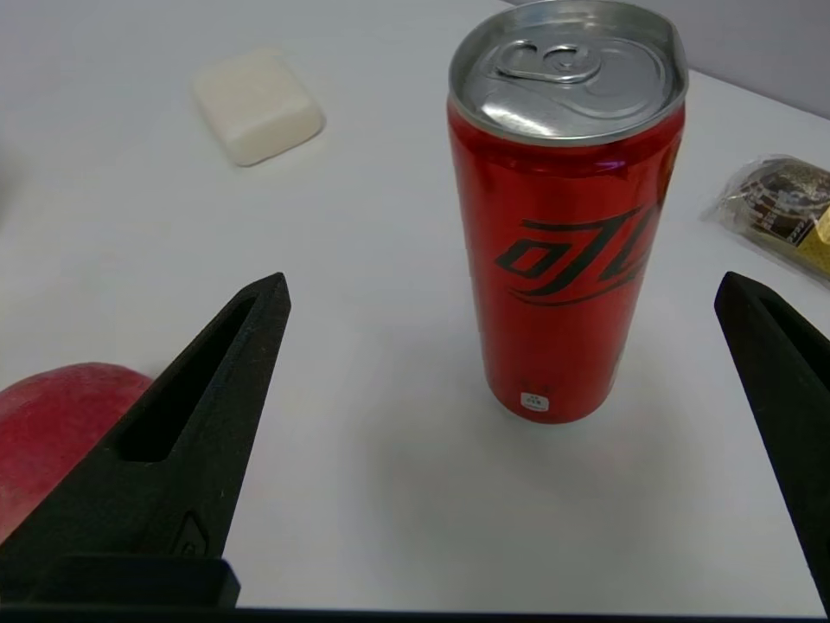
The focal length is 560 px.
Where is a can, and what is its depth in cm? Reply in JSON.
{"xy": [569, 79], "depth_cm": 12.0}
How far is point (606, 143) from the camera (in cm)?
11.3
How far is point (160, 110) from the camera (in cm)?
39.4
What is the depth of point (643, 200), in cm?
13.1
